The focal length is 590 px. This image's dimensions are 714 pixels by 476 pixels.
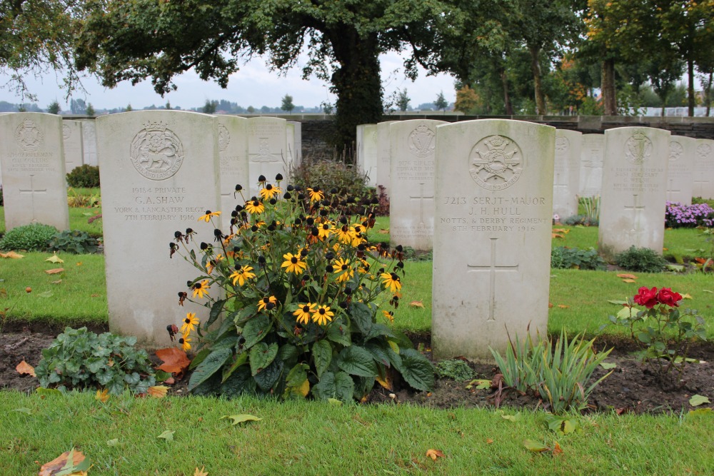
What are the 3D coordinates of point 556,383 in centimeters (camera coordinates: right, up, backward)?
(119, -87, -353)

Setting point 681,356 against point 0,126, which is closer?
point 681,356

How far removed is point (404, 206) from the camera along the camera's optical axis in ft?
29.1

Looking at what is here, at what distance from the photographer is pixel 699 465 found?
9.23ft

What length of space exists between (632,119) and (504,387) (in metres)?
21.4

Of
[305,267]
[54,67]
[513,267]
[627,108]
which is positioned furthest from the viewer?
[627,108]

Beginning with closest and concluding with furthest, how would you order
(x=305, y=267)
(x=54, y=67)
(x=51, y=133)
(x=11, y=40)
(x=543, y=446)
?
1. (x=543, y=446)
2. (x=305, y=267)
3. (x=51, y=133)
4. (x=11, y=40)
5. (x=54, y=67)

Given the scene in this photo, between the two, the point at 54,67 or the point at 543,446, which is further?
the point at 54,67

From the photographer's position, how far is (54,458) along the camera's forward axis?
290cm

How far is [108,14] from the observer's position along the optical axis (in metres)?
17.4

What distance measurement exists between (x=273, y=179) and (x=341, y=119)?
9.92 meters

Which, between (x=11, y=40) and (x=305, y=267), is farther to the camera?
(x=11, y=40)

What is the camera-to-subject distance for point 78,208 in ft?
40.1

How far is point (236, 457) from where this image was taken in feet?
9.59

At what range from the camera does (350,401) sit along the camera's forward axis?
3475mm

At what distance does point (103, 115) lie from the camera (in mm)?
4484

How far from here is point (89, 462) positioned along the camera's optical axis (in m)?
2.84

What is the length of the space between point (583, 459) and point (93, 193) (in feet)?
43.5

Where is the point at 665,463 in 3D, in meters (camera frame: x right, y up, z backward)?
(1.47, -1.07, -2.83)

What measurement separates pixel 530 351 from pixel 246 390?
6.79 feet

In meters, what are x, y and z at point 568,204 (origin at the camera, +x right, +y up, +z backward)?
(4.48, 0.71, -12.55)

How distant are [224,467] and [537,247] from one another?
8.79 ft

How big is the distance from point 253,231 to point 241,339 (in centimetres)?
72
